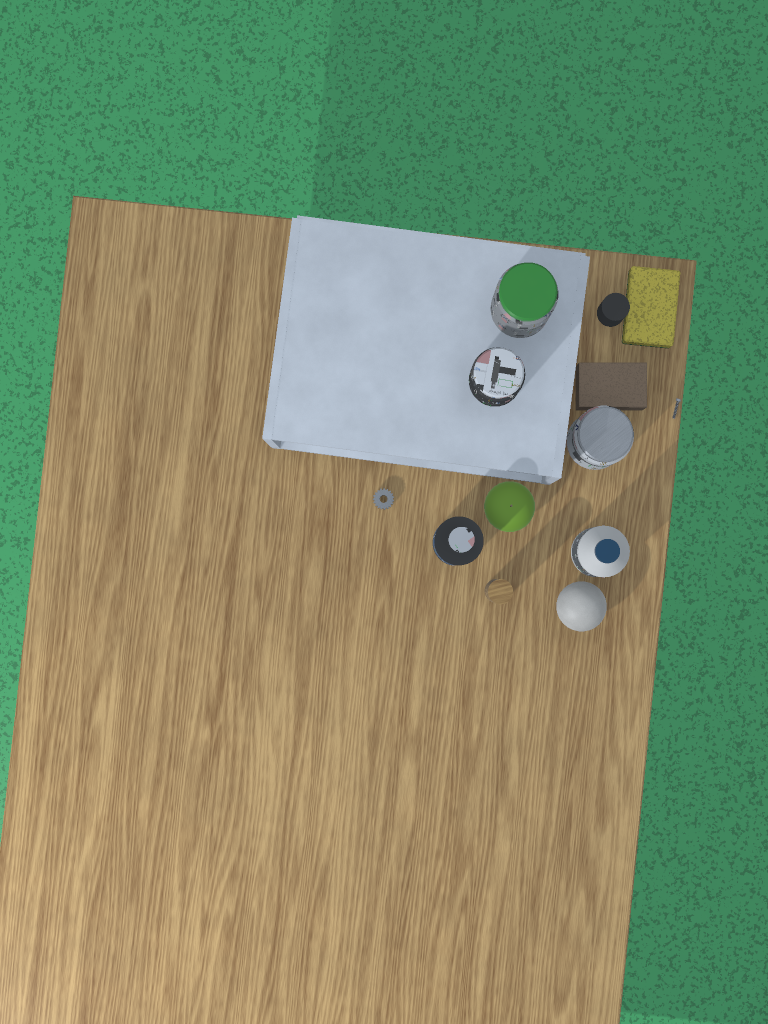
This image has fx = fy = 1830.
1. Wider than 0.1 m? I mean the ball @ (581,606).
no
